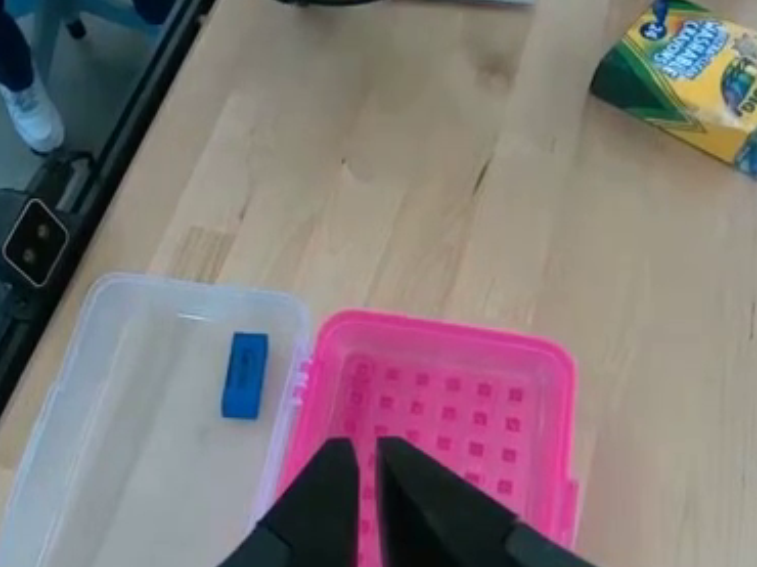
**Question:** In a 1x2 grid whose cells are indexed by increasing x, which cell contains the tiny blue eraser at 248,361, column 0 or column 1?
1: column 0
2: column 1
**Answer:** 1

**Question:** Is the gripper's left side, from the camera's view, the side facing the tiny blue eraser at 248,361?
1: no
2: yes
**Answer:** 2

